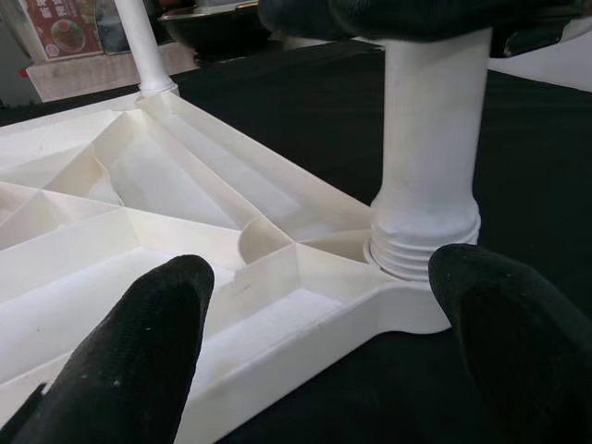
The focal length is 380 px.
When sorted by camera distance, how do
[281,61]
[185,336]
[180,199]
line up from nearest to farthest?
[185,336] → [180,199] → [281,61]

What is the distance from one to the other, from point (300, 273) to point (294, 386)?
0.194ft

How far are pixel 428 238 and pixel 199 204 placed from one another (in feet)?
0.607

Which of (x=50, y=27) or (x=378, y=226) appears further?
(x=50, y=27)

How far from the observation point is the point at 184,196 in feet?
1.017

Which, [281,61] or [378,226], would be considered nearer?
[378,226]

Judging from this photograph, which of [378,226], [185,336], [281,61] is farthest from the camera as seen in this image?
[281,61]

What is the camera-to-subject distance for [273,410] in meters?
0.170

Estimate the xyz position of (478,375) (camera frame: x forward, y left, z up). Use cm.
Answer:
(7.9, -3.8, -3.2)

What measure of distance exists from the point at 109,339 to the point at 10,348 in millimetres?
190

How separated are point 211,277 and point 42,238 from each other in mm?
192

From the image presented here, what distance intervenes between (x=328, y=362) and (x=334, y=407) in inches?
0.82

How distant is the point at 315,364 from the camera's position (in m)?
0.179

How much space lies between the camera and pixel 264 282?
199 millimetres

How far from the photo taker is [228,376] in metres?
0.148

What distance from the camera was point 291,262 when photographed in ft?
0.676

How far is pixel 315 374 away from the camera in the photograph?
7.19 inches

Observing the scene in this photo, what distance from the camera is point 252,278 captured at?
19.5 cm

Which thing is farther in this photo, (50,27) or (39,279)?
(50,27)

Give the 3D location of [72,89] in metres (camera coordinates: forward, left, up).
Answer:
(0.895, 0.546, 0.318)

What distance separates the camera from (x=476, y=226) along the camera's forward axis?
18.5 cm

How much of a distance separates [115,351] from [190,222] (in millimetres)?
177

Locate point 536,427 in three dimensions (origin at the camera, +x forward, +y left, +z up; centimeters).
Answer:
(6.3, -3.9, -3.4)
